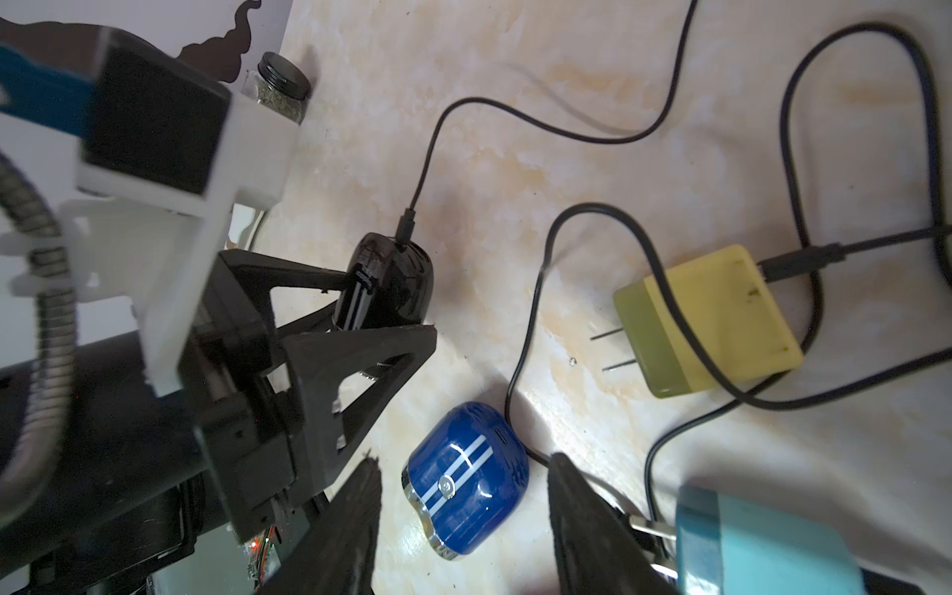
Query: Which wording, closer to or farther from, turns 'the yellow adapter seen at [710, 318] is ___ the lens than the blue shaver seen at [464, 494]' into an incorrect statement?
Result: farther from
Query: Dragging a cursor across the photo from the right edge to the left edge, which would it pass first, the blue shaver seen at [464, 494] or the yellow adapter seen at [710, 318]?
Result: the yellow adapter
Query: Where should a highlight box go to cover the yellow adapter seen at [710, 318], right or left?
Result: right
